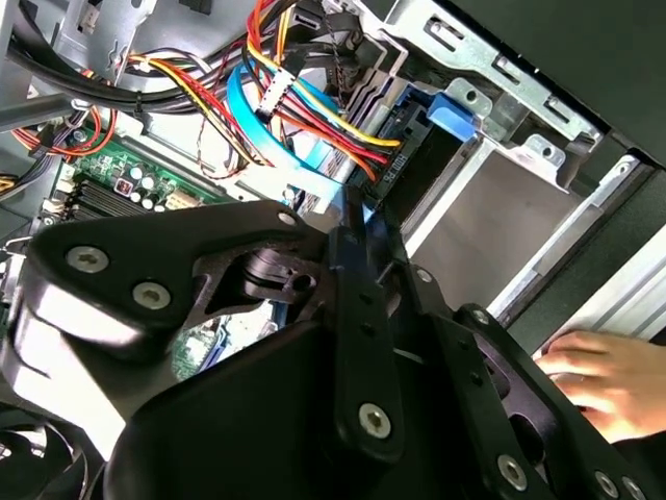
distance from pixel (286, 469) to pixel (435, 316)?
(A) 0.085 meters (B) 0.054 meters (C) 0.135 meters
-> (B) 0.054 meters
distance camera pixel (286, 469)
(A) 0.016 meters (B) 0.061 meters (C) 0.031 meters (D) 0.008 meters
-> (B) 0.061 meters
From the camera, how far is pixel (429, 49)?
(A) 1.078 meters (B) 0.523 meters (C) 0.253 meters (D) 0.123 meters
-> (D) 0.123 meters
What's the range from the camera to pixel (26, 197)?
(A) 0.176 meters (B) 0.303 meters
-> (B) 0.303 meters
is pixel (282, 245) closer than 0.21 meters to the camera
(A) Yes (B) No
-> (A) Yes
